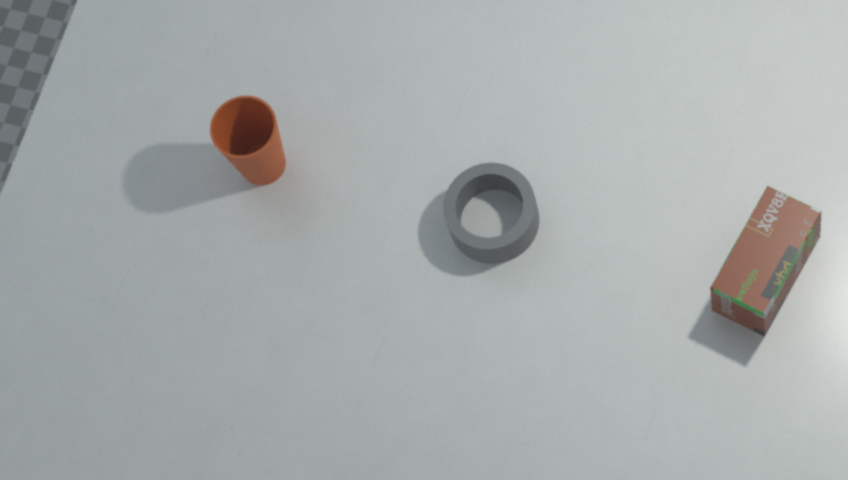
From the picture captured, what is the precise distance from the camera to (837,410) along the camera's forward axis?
2483 mm

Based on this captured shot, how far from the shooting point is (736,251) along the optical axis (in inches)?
97.58

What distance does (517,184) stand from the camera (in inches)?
101.41

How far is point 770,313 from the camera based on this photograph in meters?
2.485

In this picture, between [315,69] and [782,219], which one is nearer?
[782,219]

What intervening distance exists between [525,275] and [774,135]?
32.3cm

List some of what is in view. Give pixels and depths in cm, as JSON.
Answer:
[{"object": "cup", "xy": [249, 138], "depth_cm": 266.9}, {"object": "box", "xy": [766, 260], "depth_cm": 247.0}]

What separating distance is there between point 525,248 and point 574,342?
0.404 feet

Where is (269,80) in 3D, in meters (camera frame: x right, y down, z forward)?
(-0.182, -0.188, 2.719)

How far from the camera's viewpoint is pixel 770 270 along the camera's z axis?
2466 mm

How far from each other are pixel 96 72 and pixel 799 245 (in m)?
0.866

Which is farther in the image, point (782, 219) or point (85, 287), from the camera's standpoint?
point (85, 287)

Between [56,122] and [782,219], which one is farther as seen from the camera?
[56,122]

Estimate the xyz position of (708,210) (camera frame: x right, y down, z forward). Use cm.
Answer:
(31.8, -3.3, 258.4)

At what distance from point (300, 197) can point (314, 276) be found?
99mm

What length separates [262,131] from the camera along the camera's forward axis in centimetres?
265.9

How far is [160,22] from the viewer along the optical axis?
276.7 centimetres

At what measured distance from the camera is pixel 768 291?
245.8 centimetres
